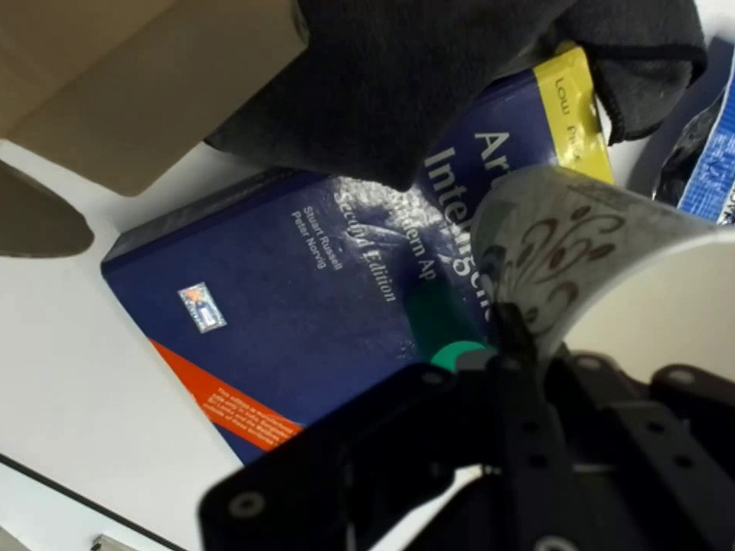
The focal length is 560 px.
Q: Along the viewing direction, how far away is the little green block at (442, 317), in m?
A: 0.25 m
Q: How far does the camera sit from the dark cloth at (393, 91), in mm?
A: 213 mm
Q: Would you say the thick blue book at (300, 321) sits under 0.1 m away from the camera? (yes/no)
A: no
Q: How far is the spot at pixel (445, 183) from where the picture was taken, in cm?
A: 26 cm
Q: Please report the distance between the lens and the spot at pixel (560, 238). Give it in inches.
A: 6 in
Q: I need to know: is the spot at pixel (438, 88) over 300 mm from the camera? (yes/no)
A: no
